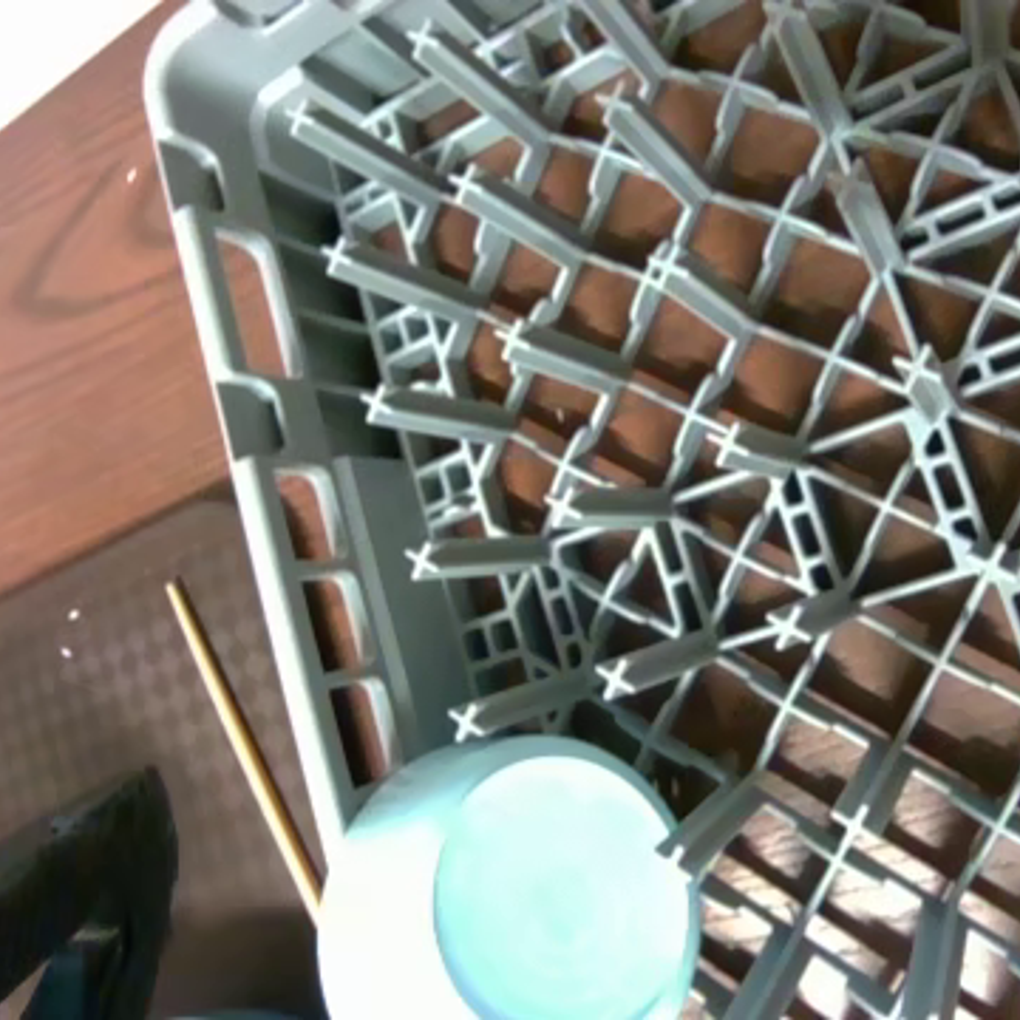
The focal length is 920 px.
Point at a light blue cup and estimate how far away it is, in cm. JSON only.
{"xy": [508, 902], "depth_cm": 25.7}
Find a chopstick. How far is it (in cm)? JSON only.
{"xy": [194, 627], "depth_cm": 43.3}
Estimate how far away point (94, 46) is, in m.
0.47
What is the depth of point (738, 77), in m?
0.33
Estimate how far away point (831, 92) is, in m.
0.29
